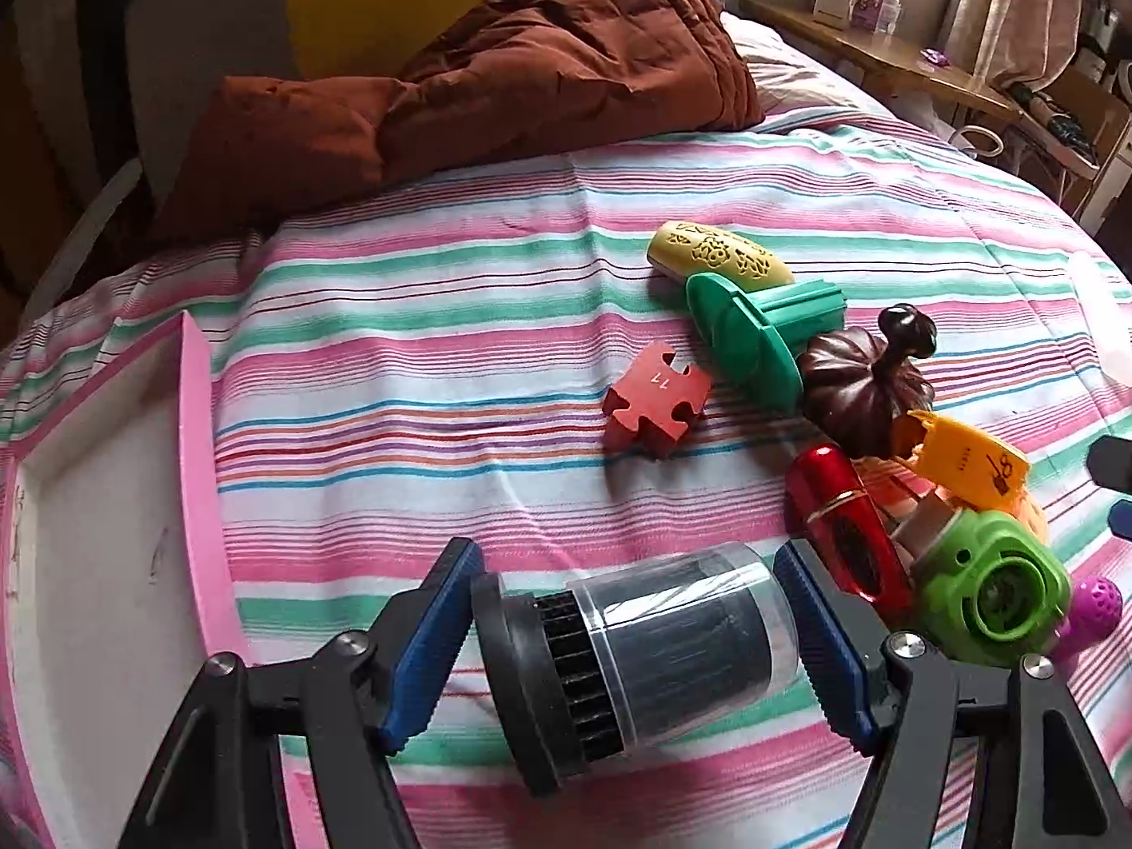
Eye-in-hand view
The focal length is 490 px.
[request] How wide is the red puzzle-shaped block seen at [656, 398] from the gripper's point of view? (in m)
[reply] 0.03
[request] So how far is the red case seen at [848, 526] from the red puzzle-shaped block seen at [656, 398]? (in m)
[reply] 0.08
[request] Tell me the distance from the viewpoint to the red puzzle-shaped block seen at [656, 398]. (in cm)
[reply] 18
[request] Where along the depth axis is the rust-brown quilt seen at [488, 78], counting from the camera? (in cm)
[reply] 26
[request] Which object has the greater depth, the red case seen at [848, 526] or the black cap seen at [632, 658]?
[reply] red case
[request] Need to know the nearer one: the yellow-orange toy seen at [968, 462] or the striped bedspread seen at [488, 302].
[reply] yellow-orange toy
